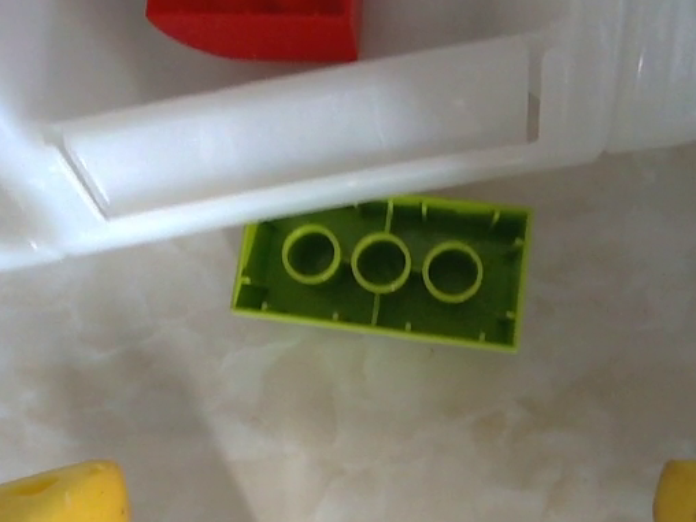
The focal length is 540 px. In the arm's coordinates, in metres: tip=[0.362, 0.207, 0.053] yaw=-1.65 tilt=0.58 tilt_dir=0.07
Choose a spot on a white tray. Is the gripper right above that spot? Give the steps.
White tray: pixel (319, 144)
Going straight down, the gripper lands at: (408, 446)
Error right in the picture: about -0.015 m
Error up in the picture: about 0.065 m
Picture right, in the arm's axes = (cos(yaw), sin(yaw)) = (cos(-1.65), sin(-1.65)) = (-0.079, -0.997)
Picture up, in the arm's axes = (-sin(yaw), cos(yaw)) = (0.997, -0.079)
Move = error right * picture right + error up * picture up = -0.015 * (-0.079, -0.997) + 0.065 * (0.997, -0.079) = (0.066, 0.010) m
Target = tip + move = (0.362, 0.207) + (0.066, 0.010) = (0.428, 0.217) m
Distance to move = sqrt(0.066^2 + 0.010^2) = 0.067 m
Lined up (within 0.02 m)? 0.067 >= 0.02, so no
